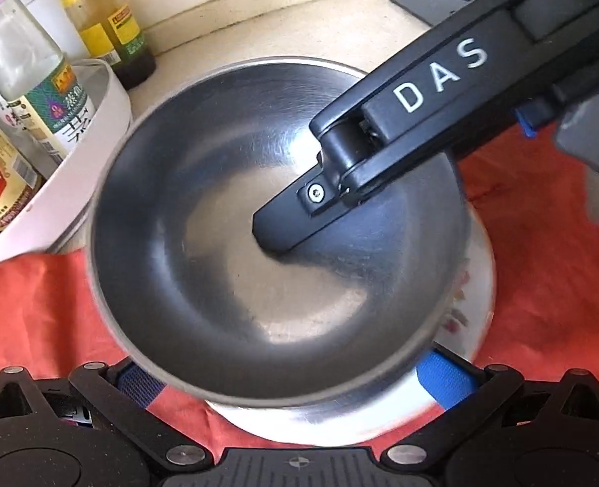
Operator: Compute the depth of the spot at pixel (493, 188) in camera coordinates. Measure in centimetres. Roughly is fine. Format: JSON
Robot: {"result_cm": 24}
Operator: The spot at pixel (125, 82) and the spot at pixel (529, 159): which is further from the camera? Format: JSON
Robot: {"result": "spot at pixel (125, 82)"}
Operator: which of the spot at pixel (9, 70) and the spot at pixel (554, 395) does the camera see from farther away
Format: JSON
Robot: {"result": "spot at pixel (9, 70)"}
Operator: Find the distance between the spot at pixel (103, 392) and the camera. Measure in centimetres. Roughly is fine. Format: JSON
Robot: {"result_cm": 8}
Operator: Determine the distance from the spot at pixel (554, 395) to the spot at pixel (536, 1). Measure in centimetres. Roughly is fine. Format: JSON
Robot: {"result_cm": 10}
